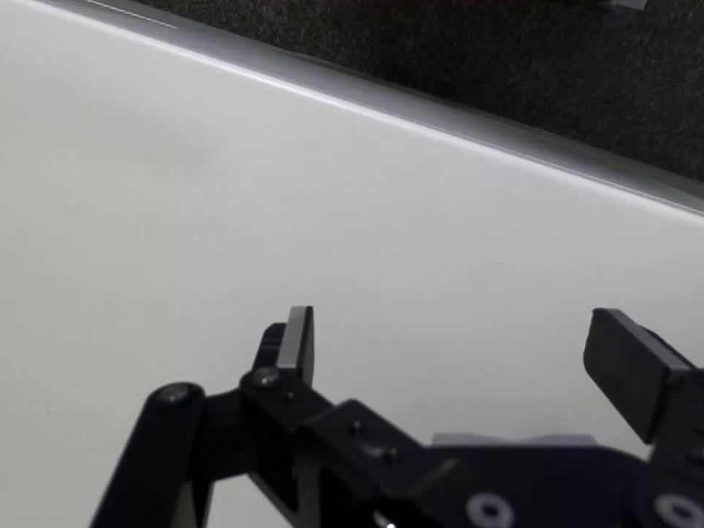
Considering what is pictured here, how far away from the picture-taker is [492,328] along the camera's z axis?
0.974 ft

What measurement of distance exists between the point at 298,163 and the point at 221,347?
0.405ft

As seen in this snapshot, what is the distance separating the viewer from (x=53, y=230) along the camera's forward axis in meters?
0.32

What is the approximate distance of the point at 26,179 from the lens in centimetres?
30.7

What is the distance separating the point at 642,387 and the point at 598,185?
0.505 ft

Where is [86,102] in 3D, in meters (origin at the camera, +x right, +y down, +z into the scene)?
(-0.140, -0.086, 0.287)

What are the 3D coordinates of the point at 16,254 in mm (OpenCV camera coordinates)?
(-202, -6, 326)

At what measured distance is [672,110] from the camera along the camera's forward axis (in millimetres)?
1040

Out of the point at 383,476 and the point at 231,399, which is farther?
the point at 231,399

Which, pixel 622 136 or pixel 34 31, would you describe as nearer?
pixel 34 31

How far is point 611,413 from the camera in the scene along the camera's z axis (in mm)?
304

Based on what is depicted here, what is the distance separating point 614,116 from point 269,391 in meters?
1.13

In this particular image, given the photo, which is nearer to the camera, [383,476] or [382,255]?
[383,476]

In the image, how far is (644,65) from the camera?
101.7 centimetres

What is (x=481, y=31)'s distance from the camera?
1.03 meters

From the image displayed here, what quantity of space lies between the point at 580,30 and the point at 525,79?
126mm

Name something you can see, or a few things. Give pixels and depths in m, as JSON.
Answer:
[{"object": "dark floor", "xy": [694, 88], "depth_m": 1.020}, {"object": "counter", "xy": [144, 220], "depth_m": 0.305}]

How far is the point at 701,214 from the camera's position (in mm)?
263
